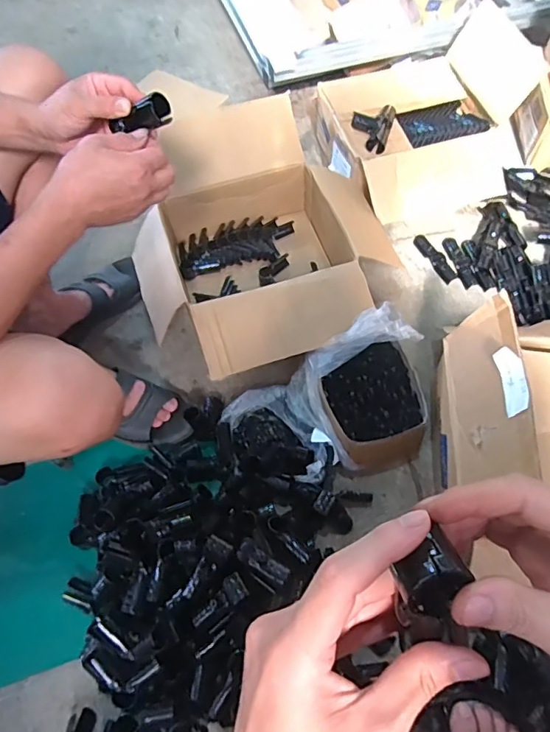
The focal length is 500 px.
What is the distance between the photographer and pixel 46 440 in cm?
46.9

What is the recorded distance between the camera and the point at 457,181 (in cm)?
110.0

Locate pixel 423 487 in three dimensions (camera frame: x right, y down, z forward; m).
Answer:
(0.240, 0.197, 0.808)

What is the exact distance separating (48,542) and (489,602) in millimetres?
773

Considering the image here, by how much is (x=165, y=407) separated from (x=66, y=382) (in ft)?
1.37

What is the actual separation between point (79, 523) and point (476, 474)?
0.59 m

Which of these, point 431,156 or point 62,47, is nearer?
point 431,156

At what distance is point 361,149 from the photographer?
1.03 m

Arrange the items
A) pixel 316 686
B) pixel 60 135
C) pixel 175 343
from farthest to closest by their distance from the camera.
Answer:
pixel 175 343, pixel 60 135, pixel 316 686

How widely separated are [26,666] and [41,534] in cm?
18.8

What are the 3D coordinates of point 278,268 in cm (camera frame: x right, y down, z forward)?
(0.7, -20.1, 102.8)

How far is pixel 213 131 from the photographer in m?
1.00

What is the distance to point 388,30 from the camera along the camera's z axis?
4.411 ft

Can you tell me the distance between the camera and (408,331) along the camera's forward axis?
846 millimetres

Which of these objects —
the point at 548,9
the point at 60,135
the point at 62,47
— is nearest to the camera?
the point at 60,135

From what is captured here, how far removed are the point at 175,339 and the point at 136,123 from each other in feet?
1.49

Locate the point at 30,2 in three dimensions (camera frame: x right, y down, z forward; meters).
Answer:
(-0.792, -1.178, 1.620)

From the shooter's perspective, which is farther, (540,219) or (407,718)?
(540,219)

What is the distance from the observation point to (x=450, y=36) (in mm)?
1198

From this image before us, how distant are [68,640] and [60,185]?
628 mm

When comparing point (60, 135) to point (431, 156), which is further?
point (431, 156)

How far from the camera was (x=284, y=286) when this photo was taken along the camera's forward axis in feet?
2.74

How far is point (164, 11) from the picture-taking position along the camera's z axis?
157.9 cm
